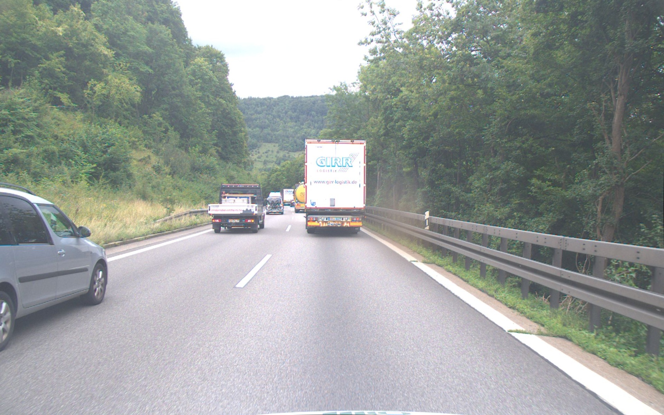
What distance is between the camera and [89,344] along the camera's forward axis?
594 cm

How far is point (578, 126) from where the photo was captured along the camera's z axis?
20.0 m

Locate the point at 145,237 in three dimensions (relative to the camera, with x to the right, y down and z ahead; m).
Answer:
(-7.21, 1.18, 20.93)

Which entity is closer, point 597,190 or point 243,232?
point 597,190

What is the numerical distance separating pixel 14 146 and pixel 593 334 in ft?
145

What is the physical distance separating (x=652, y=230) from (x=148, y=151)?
6598 centimetres

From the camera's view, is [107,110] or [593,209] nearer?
[593,209]

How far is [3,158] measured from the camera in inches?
1567

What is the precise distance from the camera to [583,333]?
264 inches

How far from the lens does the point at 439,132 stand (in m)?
35.1

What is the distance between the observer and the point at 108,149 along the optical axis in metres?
50.2

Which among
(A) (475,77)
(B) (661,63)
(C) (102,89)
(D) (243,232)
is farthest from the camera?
(C) (102,89)

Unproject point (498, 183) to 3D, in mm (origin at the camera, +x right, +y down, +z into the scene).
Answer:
(6859, -834, 23780)

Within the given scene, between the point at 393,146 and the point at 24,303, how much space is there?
143ft

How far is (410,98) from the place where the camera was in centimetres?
3787

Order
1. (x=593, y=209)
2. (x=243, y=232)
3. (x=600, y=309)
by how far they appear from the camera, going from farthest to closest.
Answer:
1. (x=243, y=232)
2. (x=593, y=209)
3. (x=600, y=309)

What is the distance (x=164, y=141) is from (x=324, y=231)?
52548 millimetres

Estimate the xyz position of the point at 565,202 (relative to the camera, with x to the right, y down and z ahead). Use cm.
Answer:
(754, -6, 1850)

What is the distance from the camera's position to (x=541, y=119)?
65.9 feet

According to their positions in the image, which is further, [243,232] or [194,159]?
[194,159]

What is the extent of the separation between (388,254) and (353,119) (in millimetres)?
53964

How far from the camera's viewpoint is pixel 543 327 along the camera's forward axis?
700 centimetres

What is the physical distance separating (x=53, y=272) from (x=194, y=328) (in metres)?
1.79
